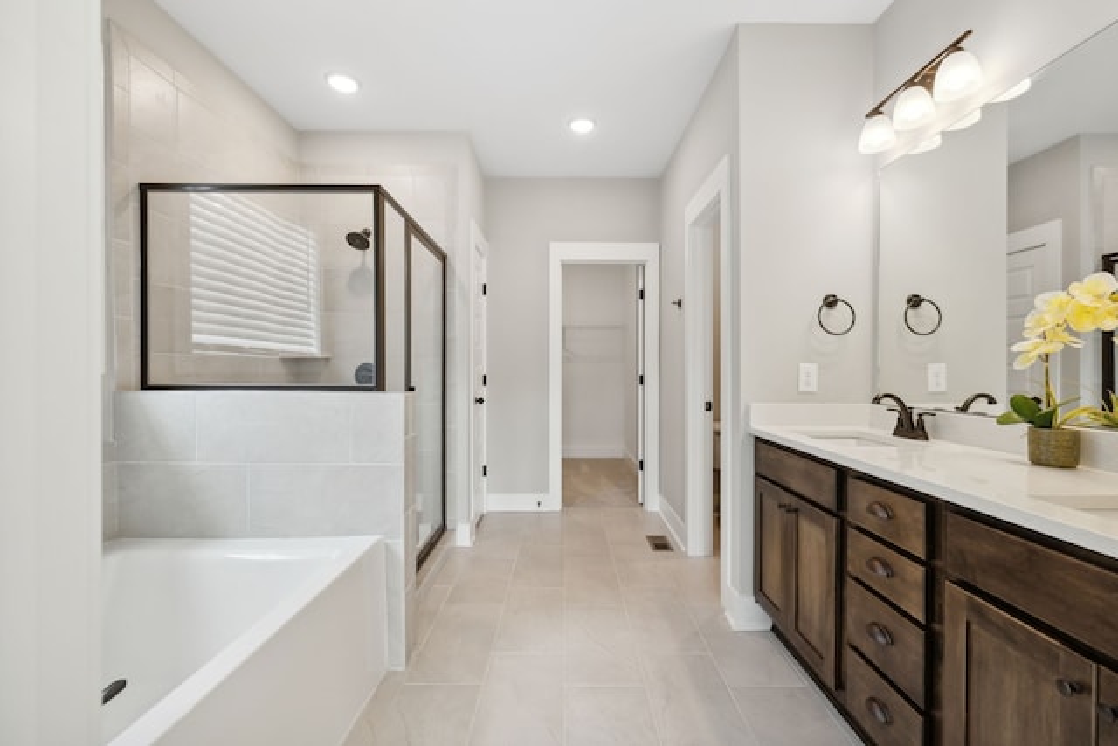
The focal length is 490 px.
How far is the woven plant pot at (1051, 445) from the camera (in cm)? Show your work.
Endpoints: (1027, 448), (1081, 448)
Physical size ≈ 14.5 cm
Size in the image = 1081 − 1027 = 54 px
Distance = focal length × physical size / size in the image = 490 × 14.5 / 54 = 131.6 cm
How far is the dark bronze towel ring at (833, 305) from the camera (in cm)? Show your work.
Endpoints: (835, 293), (835, 337)
Physical size ≈ 18.9 cm
Size in the image = 337 − 293 = 44 px
Distance = focal length × physical size / size in the image = 490 × 18.9 / 44 = 210.5 cm
